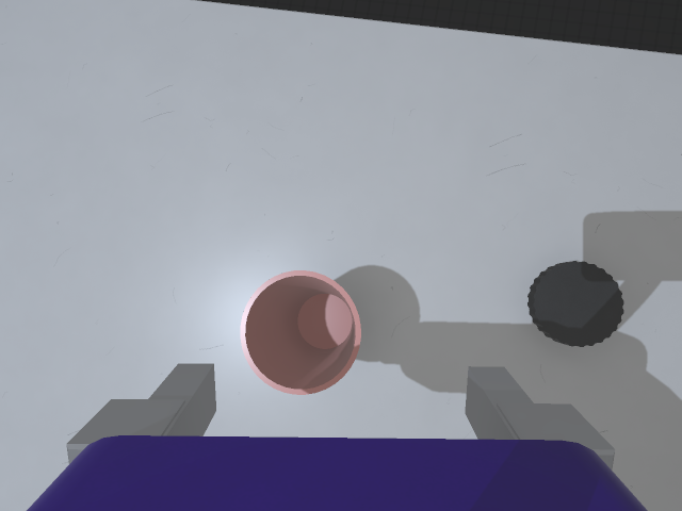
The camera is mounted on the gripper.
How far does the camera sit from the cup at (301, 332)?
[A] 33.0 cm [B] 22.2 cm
A
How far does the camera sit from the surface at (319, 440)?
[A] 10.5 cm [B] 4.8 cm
A
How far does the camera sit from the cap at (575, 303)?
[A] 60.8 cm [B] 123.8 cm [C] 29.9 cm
C
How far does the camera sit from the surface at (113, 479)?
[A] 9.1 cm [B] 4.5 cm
A
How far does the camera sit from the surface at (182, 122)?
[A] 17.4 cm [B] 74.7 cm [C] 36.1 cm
C
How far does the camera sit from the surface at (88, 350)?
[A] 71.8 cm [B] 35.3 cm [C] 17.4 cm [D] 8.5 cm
B
